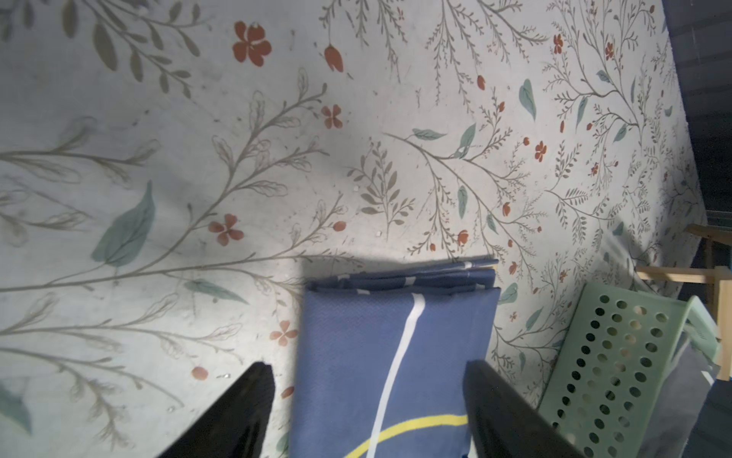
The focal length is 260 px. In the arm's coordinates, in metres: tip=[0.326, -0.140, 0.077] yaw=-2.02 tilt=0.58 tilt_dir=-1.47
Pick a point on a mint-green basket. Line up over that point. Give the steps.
Mint-green basket: pixel (611, 371)
Spot straight below the gripper: (325, 320)
Gap right in the image ≈ 0.299 m
Gap up in the image ≈ -0.119 m
Image right, in the arm's axes = (cos(yaw), sin(yaw)) = (cos(-2.02), sin(-2.02)) = (-0.434, -0.901)
Image up, in the arm's axes = (-sin(yaw), cos(yaw)) = (0.901, -0.434)
Move = gap right × image right + gap up × image up = 0.299 × (-0.434, -0.901) + (-0.119) × (0.901, -0.434) = (-0.237, -0.218) m
Target = tip + move = (0.326, -0.140) + (-0.237, -0.218) = (0.089, -0.358) m
Distance to move = √((-0.237)² + (-0.218)²) = 0.322 m
Lined up before the move (within 0.02 m)? 0.322 ≥ 0.02, so no
